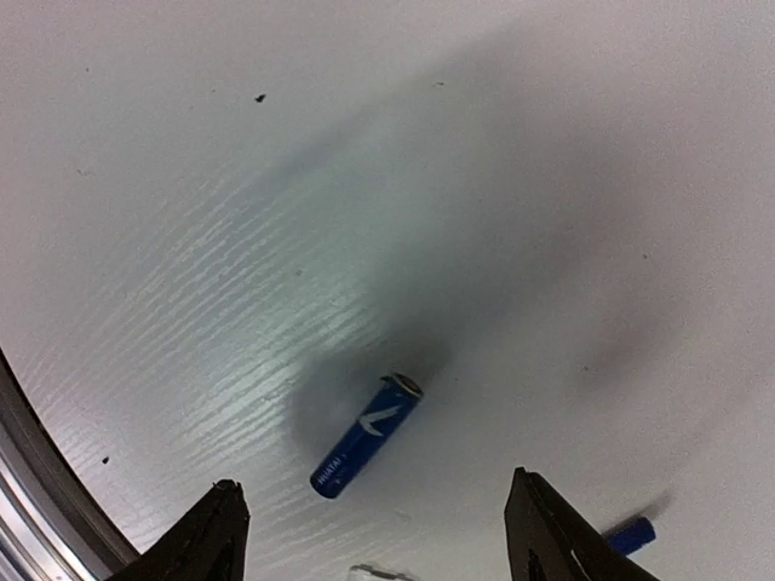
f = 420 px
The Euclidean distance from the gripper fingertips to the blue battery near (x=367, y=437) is 0.8 inches.
